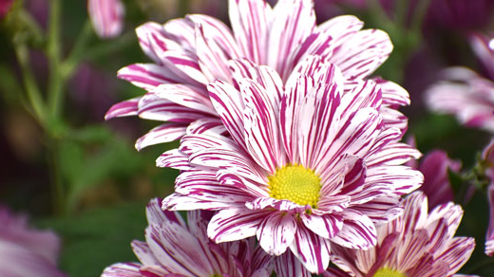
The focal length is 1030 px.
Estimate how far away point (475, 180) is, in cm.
28.8
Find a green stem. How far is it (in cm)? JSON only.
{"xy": [55, 55], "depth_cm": 38.0}
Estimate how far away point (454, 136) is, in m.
0.429
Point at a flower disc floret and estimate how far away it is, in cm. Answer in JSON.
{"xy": [295, 185], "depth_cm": 26.1}
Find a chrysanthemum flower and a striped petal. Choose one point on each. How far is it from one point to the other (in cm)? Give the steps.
Chrysanthemum flower: at (254, 45), depth ≈ 27.9 cm
Striped petal: at (289, 28), depth ≈ 27.8 cm
Difference across the image ≈ 1.0 cm
Depth difference = 27.9 - 27.8 = 0.1 cm
Straight-line distance = √(difference across the image² + depth difference²) = √(1.0² + 0.1²) = 1.0 cm
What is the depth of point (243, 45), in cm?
27.9
